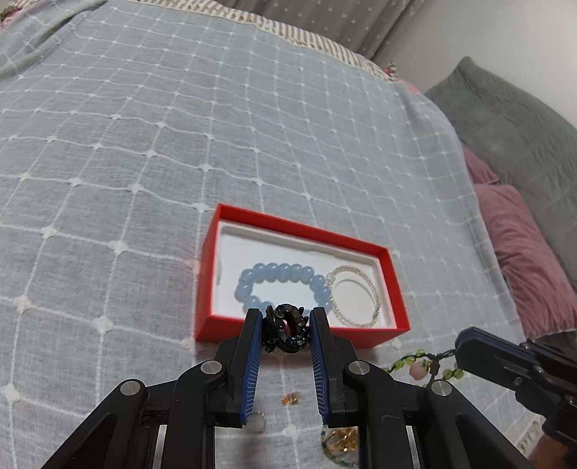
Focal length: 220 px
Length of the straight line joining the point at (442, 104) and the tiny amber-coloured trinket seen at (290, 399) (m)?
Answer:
1.630 m
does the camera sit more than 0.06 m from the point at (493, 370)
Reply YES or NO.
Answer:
YES
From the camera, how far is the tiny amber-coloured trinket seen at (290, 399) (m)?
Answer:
0.184 m
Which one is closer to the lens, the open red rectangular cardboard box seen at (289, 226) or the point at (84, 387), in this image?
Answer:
The point at (84, 387)
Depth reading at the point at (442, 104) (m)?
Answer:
1.214 m
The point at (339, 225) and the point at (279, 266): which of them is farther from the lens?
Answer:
The point at (339, 225)
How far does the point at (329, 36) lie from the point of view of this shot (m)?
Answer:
1.782 m
